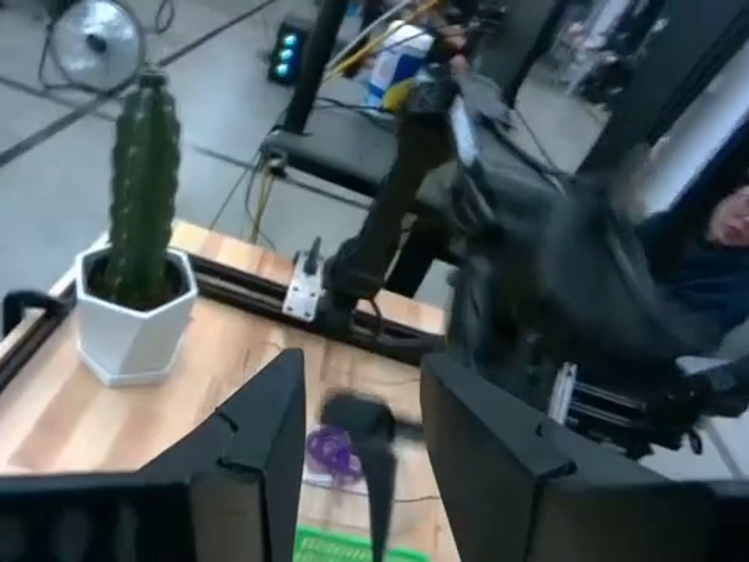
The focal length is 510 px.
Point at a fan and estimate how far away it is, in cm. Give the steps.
Location: (95, 44)
Edges: (47, 46), (144, 46)
Apparent size = 144 - 47 = 97 px
True size: about 53.4 cm
Depth = focal length * true size / apparent size = 510 * 53.4 / 97 = 280.8 cm
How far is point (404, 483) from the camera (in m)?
0.649
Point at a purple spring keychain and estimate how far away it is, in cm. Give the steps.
Location: (331, 465)
Edges: (320, 428), (344, 483)
Apparent size = sqrt((344 - 320)^2 + (483 - 428)^2) = 60 px
True size: about 7.4 cm
Depth = focal length * true size / apparent size = 510 * 7.4 / 60 = 62.9 cm
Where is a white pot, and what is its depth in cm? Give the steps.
Location: (127, 337)
Edges: (78, 317), (189, 314)
Apparent size = sqrt((189 - 78)^2 + (317 - 314)^2) = 111 px
True size: about 12.4 cm
Depth = focal length * true size / apparent size = 510 * 12.4 / 111 = 57.0 cm
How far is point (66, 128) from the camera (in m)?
2.702
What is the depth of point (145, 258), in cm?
55.2
